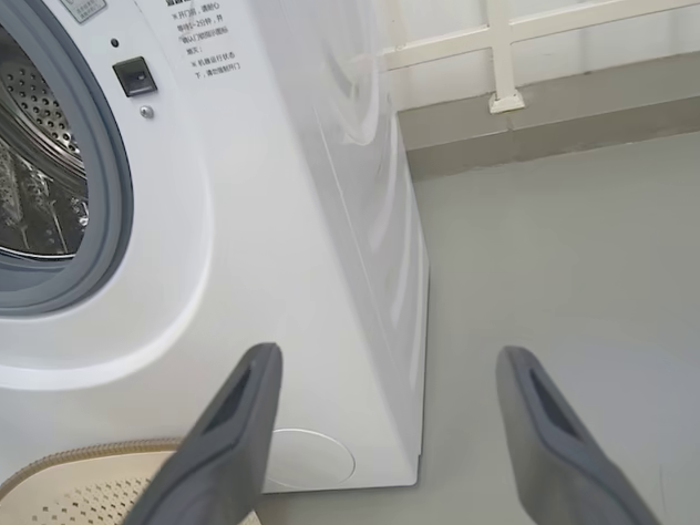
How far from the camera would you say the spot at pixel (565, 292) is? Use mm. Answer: 743 mm
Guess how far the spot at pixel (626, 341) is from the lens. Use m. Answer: 0.641 m
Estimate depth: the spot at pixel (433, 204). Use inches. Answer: 41.1 in
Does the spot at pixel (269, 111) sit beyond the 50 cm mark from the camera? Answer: no
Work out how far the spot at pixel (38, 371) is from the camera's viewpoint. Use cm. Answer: 53.0 cm
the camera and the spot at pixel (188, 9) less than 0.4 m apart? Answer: yes
